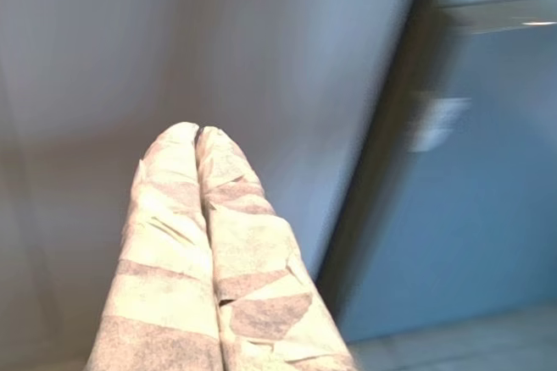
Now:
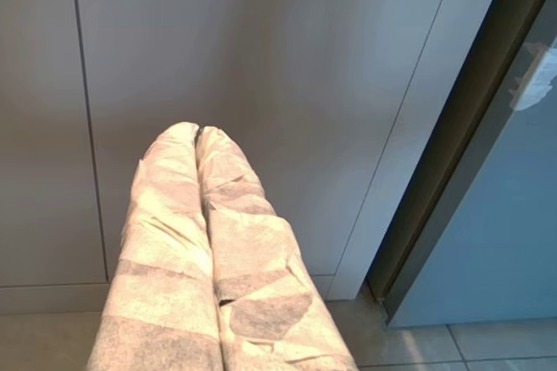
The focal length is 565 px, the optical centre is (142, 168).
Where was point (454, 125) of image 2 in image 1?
[366, 162]
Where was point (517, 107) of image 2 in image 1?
[420, 149]
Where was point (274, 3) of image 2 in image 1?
[182, 77]
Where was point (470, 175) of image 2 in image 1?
[385, 210]
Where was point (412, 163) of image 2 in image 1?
[332, 198]
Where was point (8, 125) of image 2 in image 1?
out of view
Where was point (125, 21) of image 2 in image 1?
[40, 106]
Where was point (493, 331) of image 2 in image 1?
[426, 337]
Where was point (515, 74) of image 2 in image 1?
[411, 120]
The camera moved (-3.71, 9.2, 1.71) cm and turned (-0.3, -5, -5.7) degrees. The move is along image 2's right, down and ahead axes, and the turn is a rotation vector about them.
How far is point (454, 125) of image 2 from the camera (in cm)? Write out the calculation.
Match in image 1: (366, 162)
Lens distortion: small
Without the rotation = (366, 162) rotated by (0.3, 5, 5.7) degrees = (425, 184)
Shift in y = 184 - 125 = 59 px
Pixels from centre = 184 - 168 = 16 px
Depth = (focal length × move down - pixels from centre × move ahead) / shift = (565 × 9.2 - 16 × 1.71) / 59 = (5198 - 27.36) / 59 = 5170.64 / 59 = 87.6 cm
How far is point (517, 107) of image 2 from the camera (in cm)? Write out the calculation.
Match in image 1: (420, 149)
Lens distortion: small
Without the rotation = (420, 149) rotated by (0.3, 5, 5.7) degrees = (485, 177)
Shift in y = 177 - 107 = 70 px
Pixels from centre = 177 - 168 = 9 px
Depth = (focal length × move down - pixels from centre × move ahead) / shift = (565 × 9.2 - 9 × 1.71) / 70 = (5198 - 15.39) / 70 = 5182.61 / 70 = 74.0 cm
